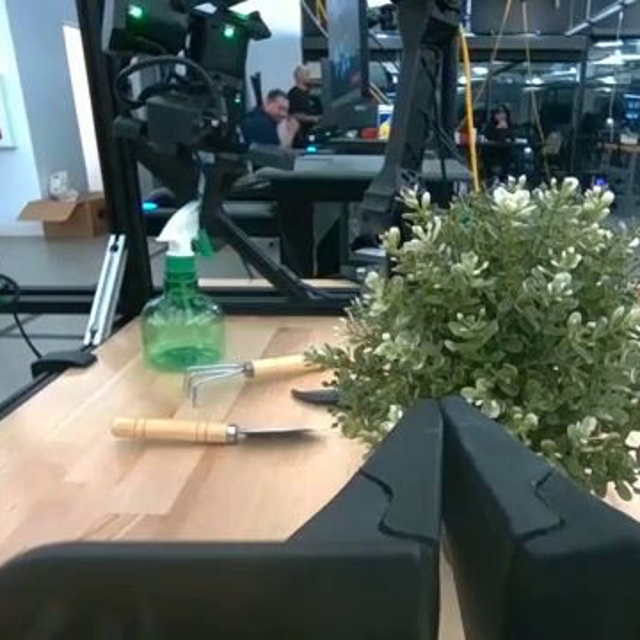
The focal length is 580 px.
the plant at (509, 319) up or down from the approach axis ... down
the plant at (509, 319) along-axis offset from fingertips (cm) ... 13.3
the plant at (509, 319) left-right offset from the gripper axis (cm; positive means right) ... 4.2
